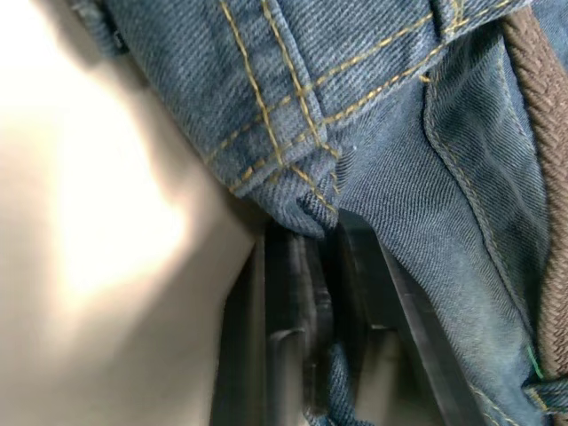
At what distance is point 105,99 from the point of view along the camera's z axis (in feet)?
0.22

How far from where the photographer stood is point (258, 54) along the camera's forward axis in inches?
2.38

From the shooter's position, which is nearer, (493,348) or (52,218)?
(52,218)

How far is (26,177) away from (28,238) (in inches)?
0.43

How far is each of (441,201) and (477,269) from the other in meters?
0.03

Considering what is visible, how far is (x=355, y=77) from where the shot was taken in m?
0.06

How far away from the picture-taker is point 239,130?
0.212ft

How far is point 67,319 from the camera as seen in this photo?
0.07 m

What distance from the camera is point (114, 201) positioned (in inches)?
2.72

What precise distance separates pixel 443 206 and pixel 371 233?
4.1 centimetres

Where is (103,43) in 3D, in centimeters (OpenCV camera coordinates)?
(-3.2, -3.0, 6.2)

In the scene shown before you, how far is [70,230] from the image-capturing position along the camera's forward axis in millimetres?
66

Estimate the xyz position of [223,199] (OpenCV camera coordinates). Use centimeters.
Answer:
(-1.4, -0.3, 7.9)

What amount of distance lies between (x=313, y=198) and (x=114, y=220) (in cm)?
4.0

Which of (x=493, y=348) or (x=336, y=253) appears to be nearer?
(x=336, y=253)

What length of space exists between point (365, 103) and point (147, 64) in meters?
0.04

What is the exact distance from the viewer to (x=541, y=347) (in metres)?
0.12

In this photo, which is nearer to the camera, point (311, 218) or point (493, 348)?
point (311, 218)

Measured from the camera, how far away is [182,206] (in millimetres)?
75

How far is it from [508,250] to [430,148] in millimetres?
44

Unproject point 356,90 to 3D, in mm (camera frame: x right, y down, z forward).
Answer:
(13, -22, 65)
